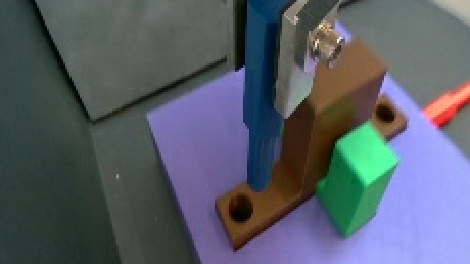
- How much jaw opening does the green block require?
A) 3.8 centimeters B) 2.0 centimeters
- A
